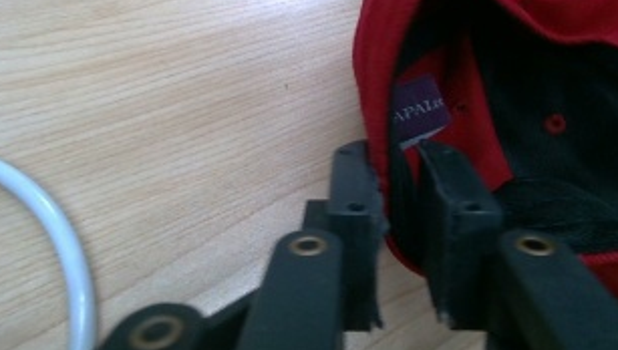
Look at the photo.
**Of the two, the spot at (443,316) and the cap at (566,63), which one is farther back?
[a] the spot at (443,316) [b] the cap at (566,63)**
[b] the cap at (566,63)

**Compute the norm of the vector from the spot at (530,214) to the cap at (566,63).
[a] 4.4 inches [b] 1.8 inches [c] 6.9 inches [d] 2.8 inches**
[d] 2.8 inches

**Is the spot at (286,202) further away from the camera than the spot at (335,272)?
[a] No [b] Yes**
[b] Yes

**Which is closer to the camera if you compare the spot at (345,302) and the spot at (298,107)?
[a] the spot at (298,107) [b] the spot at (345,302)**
[b] the spot at (345,302)

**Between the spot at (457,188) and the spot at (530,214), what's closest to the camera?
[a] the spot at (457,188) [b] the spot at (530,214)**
[a] the spot at (457,188)

